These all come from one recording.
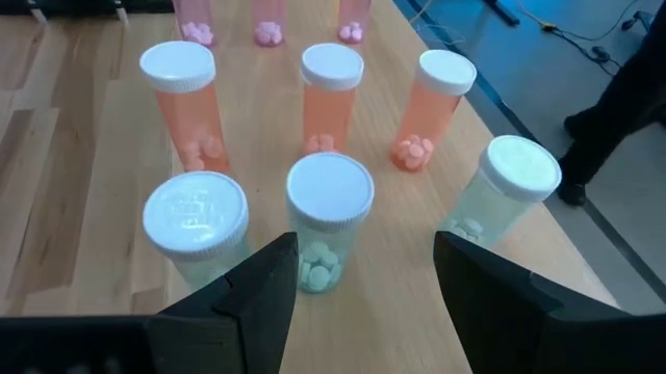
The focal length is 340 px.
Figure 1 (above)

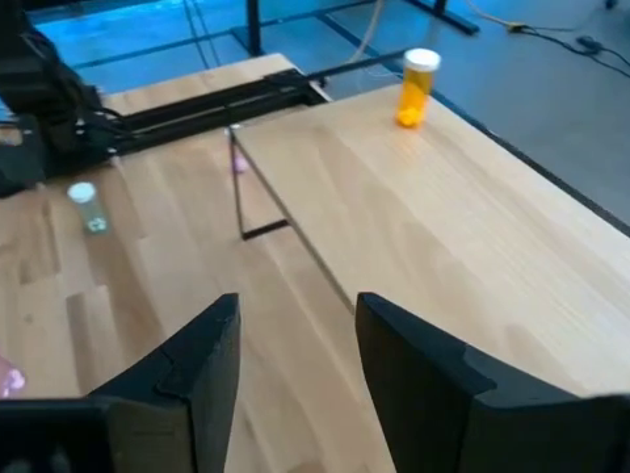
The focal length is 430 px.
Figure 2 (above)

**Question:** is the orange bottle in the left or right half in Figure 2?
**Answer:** right

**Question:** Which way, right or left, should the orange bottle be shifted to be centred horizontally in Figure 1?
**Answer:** left

